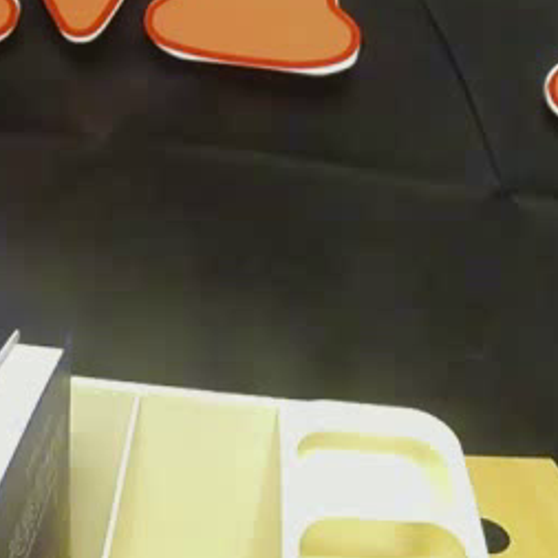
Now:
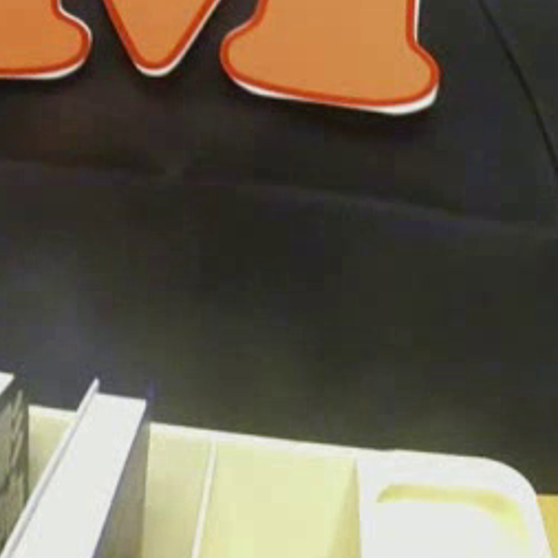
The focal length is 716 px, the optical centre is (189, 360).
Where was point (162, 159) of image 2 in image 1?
[89, 125]
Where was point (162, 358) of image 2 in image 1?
[87, 318]
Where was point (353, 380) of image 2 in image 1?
[282, 342]
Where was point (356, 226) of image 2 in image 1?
[279, 187]
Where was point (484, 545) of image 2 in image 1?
[410, 495]
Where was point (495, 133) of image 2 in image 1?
[417, 94]
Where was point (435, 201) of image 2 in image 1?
[358, 162]
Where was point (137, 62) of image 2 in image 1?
[64, 30]
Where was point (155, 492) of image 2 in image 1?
[79, 447]
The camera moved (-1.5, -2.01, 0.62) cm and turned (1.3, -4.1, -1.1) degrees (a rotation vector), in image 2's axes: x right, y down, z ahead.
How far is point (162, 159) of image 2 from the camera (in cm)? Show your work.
Match in image 1: (89, 125)
Lens distortion: too large to triangulate
Depth: about 48.7 cm
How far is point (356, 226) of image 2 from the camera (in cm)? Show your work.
Match in image 1: (279, 187)
Lens distortion: too large to triangulate
Depth: about 49.8 cm
